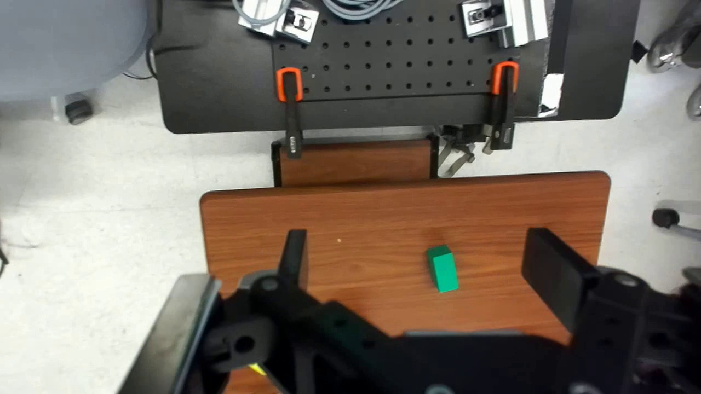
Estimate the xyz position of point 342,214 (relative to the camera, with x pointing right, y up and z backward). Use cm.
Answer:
(-1.2, -2.4, -57.2)

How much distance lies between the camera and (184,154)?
1329mm

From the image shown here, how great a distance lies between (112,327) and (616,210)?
1.94m

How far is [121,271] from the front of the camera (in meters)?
1.44

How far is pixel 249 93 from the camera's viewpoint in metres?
0.51

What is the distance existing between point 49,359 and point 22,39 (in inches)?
51.83

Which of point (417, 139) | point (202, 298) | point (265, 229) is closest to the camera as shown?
point (202, 298)

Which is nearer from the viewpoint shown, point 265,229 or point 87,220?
point 265,229

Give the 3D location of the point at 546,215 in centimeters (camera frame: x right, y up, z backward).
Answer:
(29.7, -2.6, -61.0)

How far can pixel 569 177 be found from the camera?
61.4 cm

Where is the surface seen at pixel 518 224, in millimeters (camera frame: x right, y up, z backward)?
(255, -40, -609)

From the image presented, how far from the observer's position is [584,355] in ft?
0.26

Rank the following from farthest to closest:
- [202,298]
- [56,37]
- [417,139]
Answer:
[417,139] > [56,37] > [202,298]

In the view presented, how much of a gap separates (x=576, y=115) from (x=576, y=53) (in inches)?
3.26

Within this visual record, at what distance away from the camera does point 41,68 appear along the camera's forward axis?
74.9cm

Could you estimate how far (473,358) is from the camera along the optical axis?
0.09 m

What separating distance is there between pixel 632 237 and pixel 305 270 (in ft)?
5.95

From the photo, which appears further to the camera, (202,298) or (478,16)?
(478,16)

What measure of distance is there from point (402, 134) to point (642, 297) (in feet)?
4.12

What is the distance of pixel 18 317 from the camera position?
1449 millimetres

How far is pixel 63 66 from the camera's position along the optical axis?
0.76 meters

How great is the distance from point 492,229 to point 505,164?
3.008ft

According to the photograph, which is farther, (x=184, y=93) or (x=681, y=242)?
(x=681, y=242)
